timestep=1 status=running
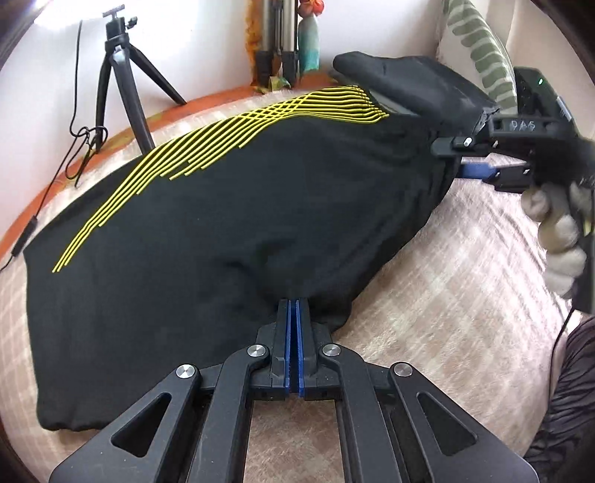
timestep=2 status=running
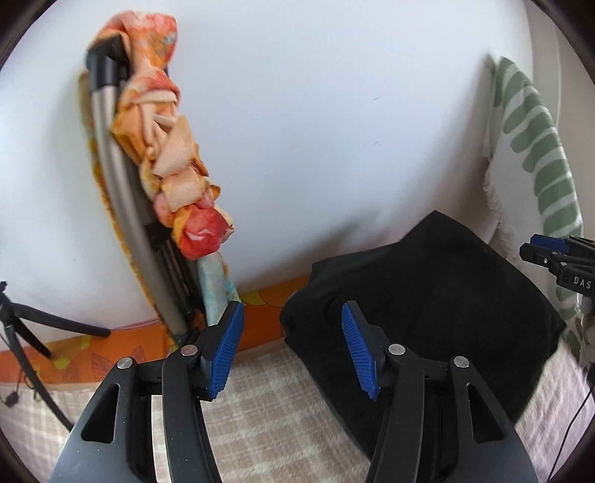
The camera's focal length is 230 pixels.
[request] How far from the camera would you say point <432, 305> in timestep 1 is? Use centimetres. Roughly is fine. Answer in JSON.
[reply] {"result_cm": 13}
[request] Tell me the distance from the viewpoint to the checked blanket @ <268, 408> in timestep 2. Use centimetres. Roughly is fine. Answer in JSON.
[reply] {"result_cm": 18}
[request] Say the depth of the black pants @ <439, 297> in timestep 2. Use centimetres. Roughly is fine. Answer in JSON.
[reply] {"result_cm": 18}
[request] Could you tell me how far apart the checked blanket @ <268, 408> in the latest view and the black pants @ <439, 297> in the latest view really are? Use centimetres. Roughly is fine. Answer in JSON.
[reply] {"result_cm": 20}
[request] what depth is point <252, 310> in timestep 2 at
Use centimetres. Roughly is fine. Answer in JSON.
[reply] {"result_cm": 28}
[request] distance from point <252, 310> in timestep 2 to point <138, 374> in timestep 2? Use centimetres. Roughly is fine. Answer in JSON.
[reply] {"result_cm": 22}
